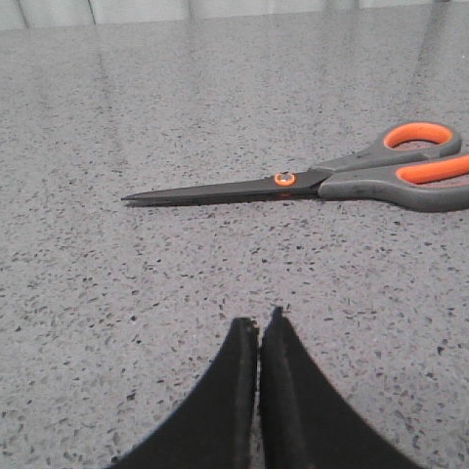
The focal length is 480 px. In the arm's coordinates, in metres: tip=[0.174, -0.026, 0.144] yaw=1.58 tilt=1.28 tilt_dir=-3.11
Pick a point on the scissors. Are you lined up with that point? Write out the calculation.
Scissors: pixel (338, 179)
Spot straight below the gripper: (262, 442)
Offset right in the picture ≈ 0.040 m
Offset up in the picture ≈ 0.135 m
Picture right, in the arm's axes = (cos(yaw), sin(yaw)) = (cos(1.58), sin(1.58)) = (-0.009, 1.000)
Picture up, in the arm's axes = (-sin(yaw), cos(yaw)) = (-1.000, -0.009)
Move = offset right * picture right + offset up * picture up = 0.040 * (-0.009, 1.000) + 0.135 * (-1.000, -0.009) = (-0.135, 0.039) m
Goal = tip + move = (0.174, -0.026) + (-0.135, 0.039) = (0.039, 0.013) m
Distance to move = sqrt((-0.135)^2 + 0.039^2) = 0.141 m
Lined up (within 0.02 m)? 0.141 >= 0.02, so no
